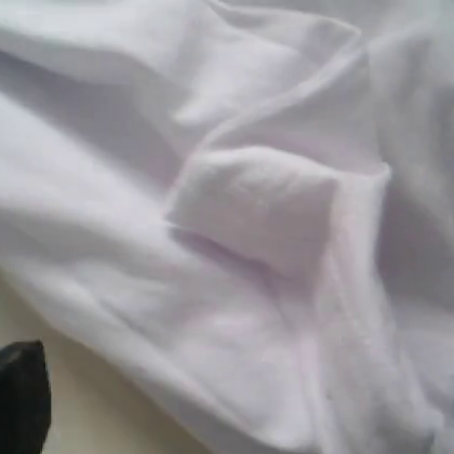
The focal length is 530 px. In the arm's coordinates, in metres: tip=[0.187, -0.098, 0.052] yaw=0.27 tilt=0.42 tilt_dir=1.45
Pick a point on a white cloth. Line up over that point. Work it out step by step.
White cloth: at (276, 256)
Where the gripper would land: (226, 338)
Gap right in the picture ≈ 0.018 m
Gap up in the picture ≈ 0.026 m
Picture right, in the arm's axes = (cos(yaw), sin(yaw)) = (cos(0.27), sin(0.27)) = (0.964, 0.267)
Picture up, in the arm's axes = (-sin(yaw), cos(yaw)) = (-0.267, 0.964)
Move = gap right * picture right + gap up * picture up = 0.018 * (0.964, 0.267) + 0.026 * (-0.267, 0.964) = (0.010, 0.030) m
Goal = tip + move = (0.187, -0.098) + (0.010, 0.030) = (0.197, -0.068) m
Distance to move = sqrt(0.010^2 + 0.030^2) = 0.032 m
Already lined up (within 0.02 m)? 0.032 >= 0.02, so no
